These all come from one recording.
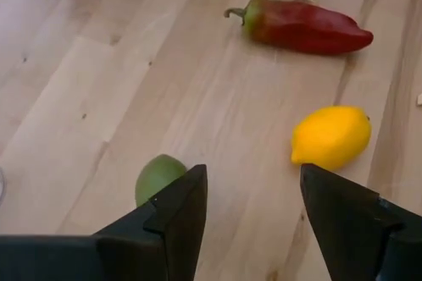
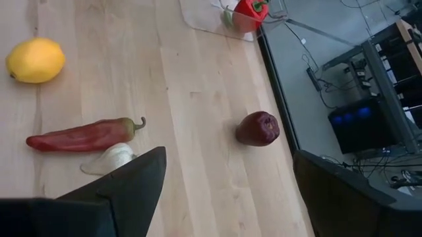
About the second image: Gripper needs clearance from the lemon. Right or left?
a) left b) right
b) right
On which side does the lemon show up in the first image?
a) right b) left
a) right
